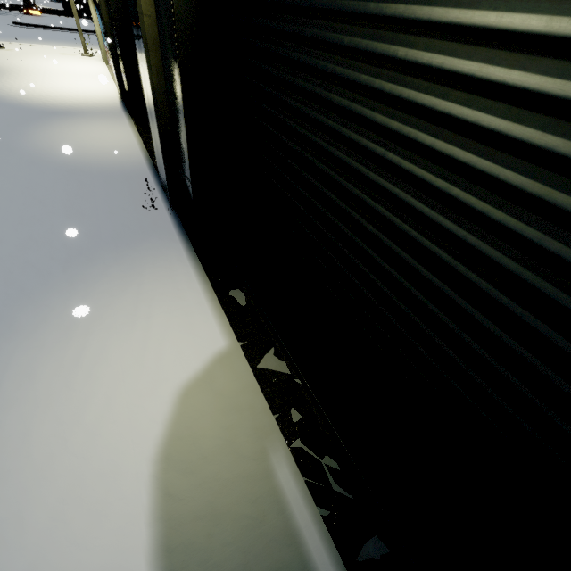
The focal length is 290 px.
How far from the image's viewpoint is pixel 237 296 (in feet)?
13.7

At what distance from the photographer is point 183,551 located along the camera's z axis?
2084 mm

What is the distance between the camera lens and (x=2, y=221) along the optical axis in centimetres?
456

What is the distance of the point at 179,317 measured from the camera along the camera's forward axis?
362 centimetres

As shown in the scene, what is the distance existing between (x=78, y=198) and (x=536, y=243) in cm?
659

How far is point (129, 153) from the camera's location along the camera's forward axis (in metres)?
7.07

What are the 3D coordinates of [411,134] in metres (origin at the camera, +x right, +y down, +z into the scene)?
(0.60, -0.72, 1.36)

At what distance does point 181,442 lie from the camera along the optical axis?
2600 mm

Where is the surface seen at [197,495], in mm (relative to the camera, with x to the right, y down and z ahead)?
(-716, 1712, 2326)

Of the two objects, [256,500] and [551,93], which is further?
[256,500]

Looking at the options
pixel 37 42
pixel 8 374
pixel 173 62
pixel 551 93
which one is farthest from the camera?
pixel 37 42

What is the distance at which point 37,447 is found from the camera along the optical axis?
2434 mm

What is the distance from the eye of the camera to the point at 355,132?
1671mm

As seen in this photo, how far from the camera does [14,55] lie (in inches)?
536

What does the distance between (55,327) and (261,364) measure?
2.41 m

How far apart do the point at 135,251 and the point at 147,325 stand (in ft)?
5.01

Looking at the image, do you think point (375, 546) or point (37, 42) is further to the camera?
point (37, 42)

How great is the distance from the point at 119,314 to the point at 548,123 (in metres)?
4.00

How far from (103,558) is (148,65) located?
5.49 meters

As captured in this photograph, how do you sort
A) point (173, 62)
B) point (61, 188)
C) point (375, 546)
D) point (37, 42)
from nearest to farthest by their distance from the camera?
point (375, 546) → point (173, 62) → point (61, 188) → point (37, 42)

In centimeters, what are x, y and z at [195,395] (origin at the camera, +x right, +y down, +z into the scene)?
(-92, 113, 292)

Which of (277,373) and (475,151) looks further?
(277,373)

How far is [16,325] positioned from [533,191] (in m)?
4.61
